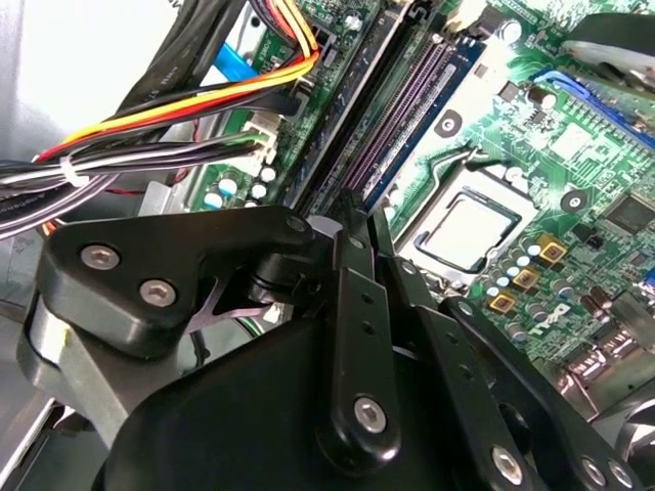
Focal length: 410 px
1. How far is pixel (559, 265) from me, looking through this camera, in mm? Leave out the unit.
208
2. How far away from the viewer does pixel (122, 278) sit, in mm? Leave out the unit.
74
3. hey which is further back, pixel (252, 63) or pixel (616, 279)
pixel (616, 279)
